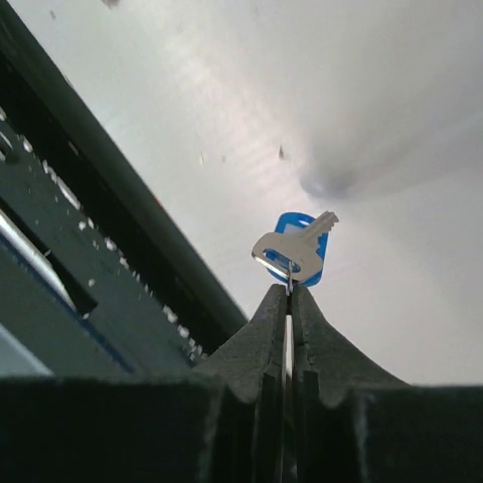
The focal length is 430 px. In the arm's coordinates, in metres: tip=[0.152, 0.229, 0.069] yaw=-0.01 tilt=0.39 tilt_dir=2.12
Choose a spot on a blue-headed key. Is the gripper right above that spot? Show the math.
Blue-headed key: pixel (282, 251)
Where the gripper would land: (317, 209)
Gap right in the image ≈ -0.005 m
Gap up in the image ≈ 0.008 m, ignoring height (the point only appears below the landing spot because of the viewpoint)
Image right, in the arm's axes = (cos(yaw), sin(yaw)) = (cos(-0.01), sin(-0.01)) = (1.000, -0.010)
Image up, in the arm's axes = (-sin(yaw), cos(yaw)) = (0.010, 1.000)
Move = gap right * image right + gap up * image up = -0.005 * (1.000, -0.010) + 0.008 * (0.010, 1.000) = (-0.005, 0.008) m
Target = tip + move = (0.152, 0.229) + (-0.005, 0.008) = (0.147, 0.237) m
Distance to move = sqrt((-0.005)^2 + 0.008^2) = 0.009 m
Lined up (within 0.02 m)? 0.009 < 0.02, so yes
